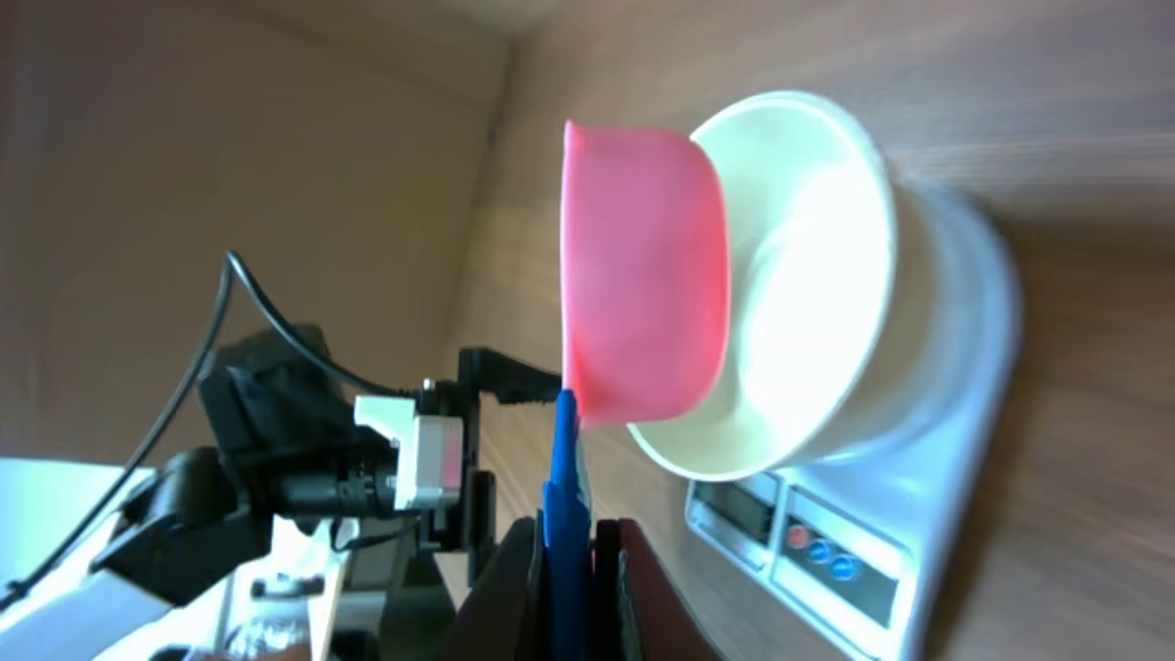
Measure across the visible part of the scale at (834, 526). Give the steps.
Actual span ~ 18.7 cm
Edge pixels: (782, 600), (1013, 278)
Span in pixels = sqrt((1013 - 782)**2 + (600 - 278)**2) = 396 px
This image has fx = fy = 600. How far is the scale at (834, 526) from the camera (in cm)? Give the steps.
Distance = focal length * actual span / span in pixels = 600 * 18.7 / 396 = 28.3 cm
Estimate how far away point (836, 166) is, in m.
0.251
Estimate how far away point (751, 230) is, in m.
0.323
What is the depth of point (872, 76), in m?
0.332
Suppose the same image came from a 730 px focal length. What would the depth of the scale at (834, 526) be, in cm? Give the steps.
Distance = focal length * actual span / span in pixels = 730 * 18.7 / 396 = 34.5 cm
